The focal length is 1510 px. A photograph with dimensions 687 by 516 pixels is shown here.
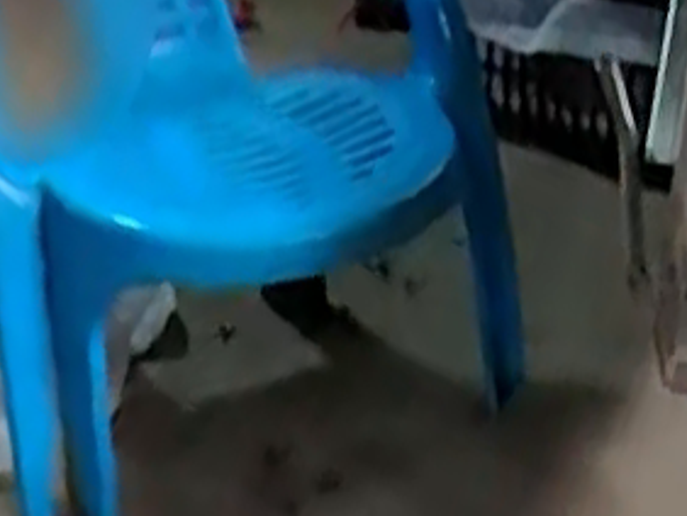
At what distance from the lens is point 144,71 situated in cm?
138.3

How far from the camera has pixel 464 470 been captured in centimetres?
126.8

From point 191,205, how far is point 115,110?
0.499ft

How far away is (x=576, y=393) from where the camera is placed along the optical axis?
140.4 centimetres

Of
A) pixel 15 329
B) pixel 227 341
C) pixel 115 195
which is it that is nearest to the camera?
pixel 15 329

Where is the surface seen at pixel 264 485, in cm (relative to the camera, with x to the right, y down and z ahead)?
(-6.5, 18.8, 125.1)

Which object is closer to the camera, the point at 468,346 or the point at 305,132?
the point at 305,132

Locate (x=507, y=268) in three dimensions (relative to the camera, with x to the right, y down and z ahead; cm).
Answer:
(15.4, 1.0, 141.1)

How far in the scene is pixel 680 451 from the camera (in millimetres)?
1246

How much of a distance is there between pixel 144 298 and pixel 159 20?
0.851 ft

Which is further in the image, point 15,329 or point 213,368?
point 213,368

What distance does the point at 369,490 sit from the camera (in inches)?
48.45

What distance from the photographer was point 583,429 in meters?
1.313

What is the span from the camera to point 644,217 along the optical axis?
792mm

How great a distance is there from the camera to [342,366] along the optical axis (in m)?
1.462

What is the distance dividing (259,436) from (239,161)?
0.234 meters

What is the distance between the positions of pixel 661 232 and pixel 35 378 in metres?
0.575

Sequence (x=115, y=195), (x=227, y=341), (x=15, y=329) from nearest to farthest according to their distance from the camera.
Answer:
(x=15, y=329) → (x=115, y=195) → (x=227, y=341)

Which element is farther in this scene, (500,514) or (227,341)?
(227,341)

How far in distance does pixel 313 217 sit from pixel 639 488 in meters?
0.343

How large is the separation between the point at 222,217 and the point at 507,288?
0.982 ft

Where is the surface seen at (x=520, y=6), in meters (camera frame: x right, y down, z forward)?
(0.206, -0.295, 1.746)

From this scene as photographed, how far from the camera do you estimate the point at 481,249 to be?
55.22 inches
